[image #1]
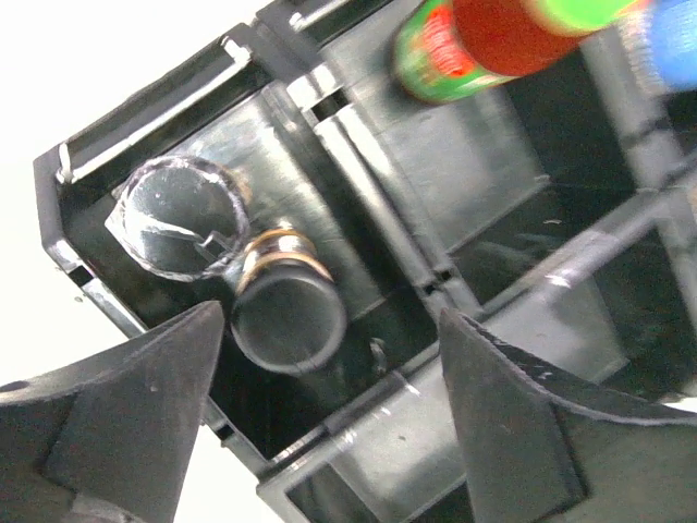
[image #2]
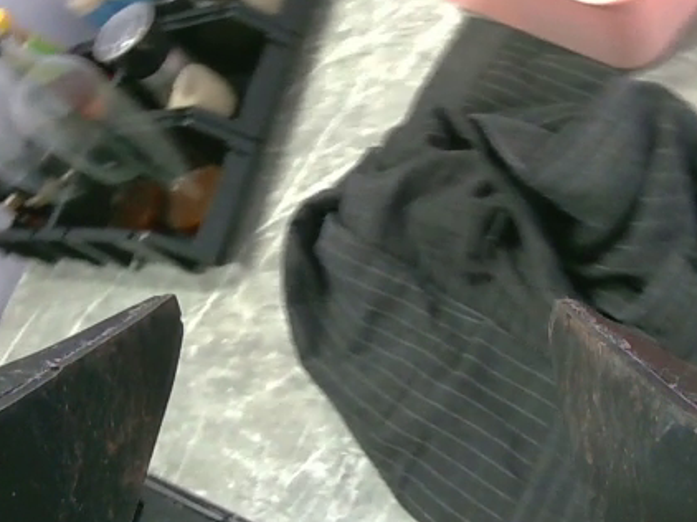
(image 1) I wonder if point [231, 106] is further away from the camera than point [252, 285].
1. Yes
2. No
1. Yes
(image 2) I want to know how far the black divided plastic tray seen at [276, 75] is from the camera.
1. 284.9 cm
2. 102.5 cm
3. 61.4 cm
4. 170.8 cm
3. 61.4 cm
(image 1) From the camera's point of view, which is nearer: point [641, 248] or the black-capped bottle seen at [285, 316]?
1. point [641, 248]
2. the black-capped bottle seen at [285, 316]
2. the black-capped bottle seen at [285, 316]
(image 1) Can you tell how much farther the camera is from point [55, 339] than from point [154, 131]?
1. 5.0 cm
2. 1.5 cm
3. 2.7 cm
1. 5.0 cm
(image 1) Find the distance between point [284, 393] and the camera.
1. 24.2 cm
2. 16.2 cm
1. 24.2 cm
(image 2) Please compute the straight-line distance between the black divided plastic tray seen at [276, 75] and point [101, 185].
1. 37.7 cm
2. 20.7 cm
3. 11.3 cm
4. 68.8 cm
2. 20.7 cm
